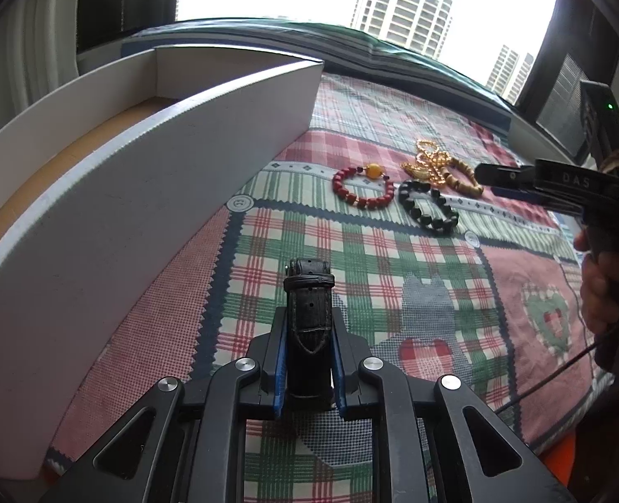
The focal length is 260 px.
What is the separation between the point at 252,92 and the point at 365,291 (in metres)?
0.168

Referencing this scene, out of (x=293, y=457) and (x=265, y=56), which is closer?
(x=293, y=457)

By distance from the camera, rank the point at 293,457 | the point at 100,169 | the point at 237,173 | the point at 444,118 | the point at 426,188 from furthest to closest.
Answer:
1. the point at 444,118
2. the point at 426,188
3. the point at 237,173
4. the point at 293,457
5. the point at 100,169

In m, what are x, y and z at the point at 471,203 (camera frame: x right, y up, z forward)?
(0.211, 0.062, 0.281)

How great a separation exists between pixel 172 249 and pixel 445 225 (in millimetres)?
246

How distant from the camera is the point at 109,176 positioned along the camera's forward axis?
83mm

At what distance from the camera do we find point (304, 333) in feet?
0.311

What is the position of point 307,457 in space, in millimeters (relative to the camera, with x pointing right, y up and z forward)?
(-1, -109, 103)

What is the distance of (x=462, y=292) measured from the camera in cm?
19.5

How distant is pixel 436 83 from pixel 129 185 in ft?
2.393

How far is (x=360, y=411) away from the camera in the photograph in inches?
2.44

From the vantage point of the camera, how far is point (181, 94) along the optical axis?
318mm

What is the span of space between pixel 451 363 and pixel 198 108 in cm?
23.4

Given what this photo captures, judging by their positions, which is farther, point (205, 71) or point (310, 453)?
point (205, 71)

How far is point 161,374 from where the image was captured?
116 mm

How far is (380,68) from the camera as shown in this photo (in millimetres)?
499

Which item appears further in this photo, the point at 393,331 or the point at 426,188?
the point at 426,188

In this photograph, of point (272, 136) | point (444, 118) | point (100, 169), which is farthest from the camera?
point (444, 118)

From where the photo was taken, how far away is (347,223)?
0.219m

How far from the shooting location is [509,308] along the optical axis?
192mm

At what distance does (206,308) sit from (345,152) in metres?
0.237

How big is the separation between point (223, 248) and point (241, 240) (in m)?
0.015

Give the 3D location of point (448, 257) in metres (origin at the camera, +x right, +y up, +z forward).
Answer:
(0.132, -0.006, 0.217)
